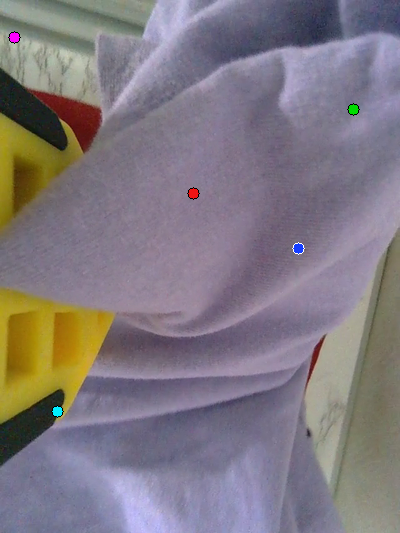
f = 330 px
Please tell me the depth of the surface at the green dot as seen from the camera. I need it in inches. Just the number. 3
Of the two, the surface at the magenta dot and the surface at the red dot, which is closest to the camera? surface at the red dot
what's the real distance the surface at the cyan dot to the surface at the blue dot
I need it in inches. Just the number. 2
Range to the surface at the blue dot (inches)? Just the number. 3
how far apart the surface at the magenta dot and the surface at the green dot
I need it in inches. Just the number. 8
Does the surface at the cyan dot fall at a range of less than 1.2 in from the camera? no
